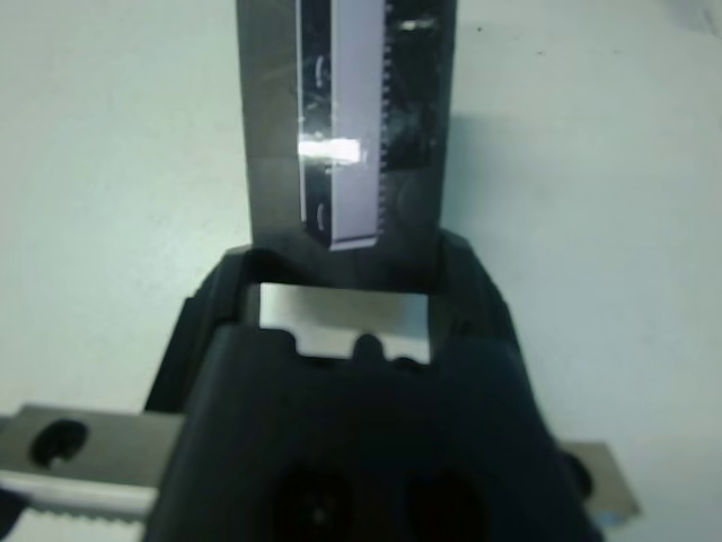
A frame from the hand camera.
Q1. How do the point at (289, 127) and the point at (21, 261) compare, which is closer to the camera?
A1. The point at (289, 127).

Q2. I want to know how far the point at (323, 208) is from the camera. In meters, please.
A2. ~0.092 m.

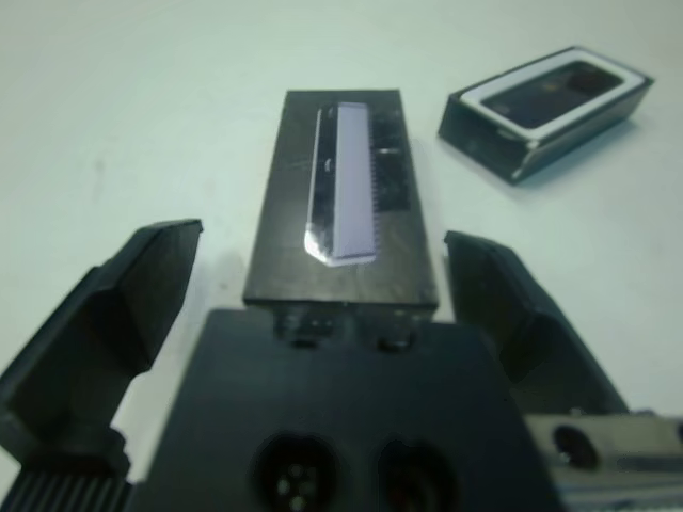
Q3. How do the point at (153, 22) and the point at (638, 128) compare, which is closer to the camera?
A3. The point at (638, 128).

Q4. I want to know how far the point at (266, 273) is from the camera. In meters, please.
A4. ~0.091 m.

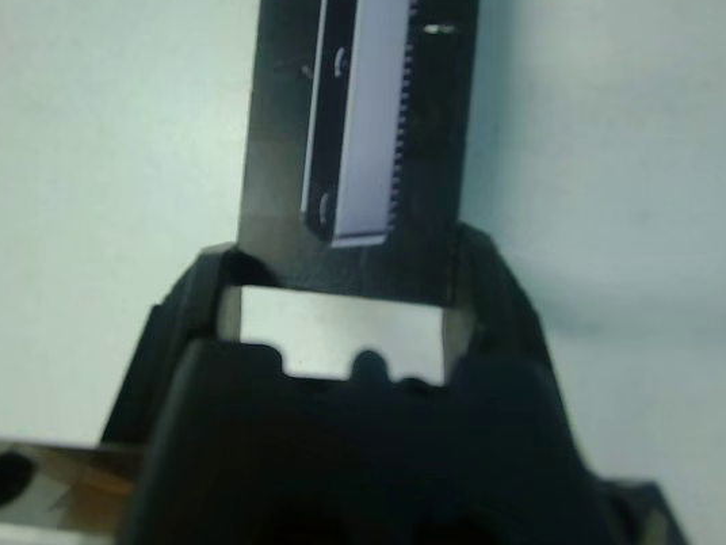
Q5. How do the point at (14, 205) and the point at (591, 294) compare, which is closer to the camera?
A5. The point at (591, 294).

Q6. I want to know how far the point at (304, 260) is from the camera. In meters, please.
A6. ~0.099 m.

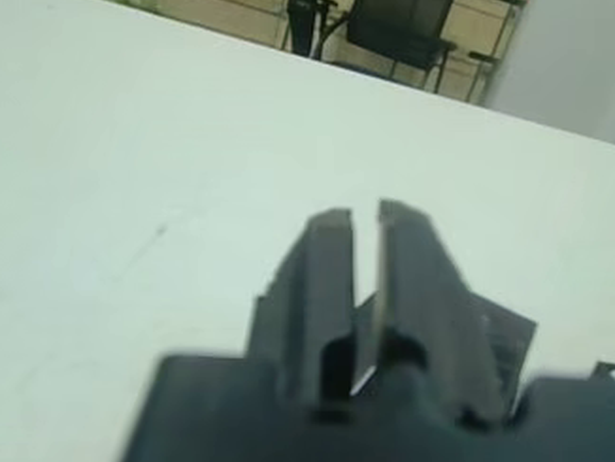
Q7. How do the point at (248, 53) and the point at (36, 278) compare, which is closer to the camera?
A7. The point at (36, 278).

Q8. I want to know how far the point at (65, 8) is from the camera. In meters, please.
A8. ~0.552 m.

